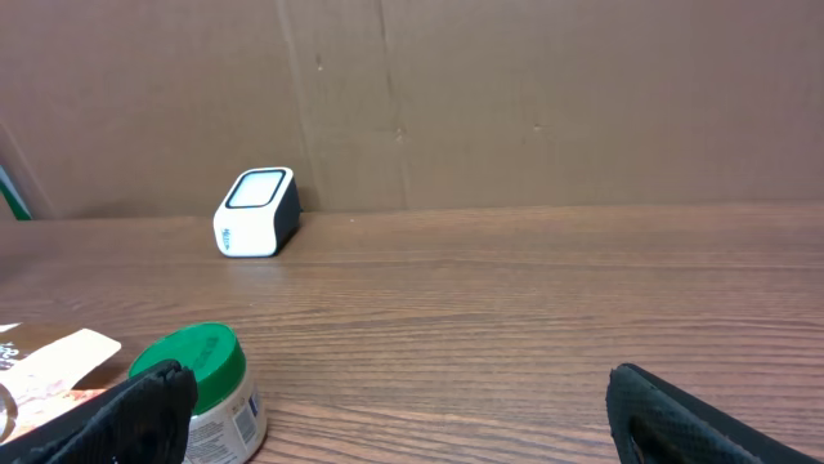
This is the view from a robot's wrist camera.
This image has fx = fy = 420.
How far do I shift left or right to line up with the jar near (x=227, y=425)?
left: 11.6 centimeters
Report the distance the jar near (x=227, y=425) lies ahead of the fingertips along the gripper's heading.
~11.5 centimeters
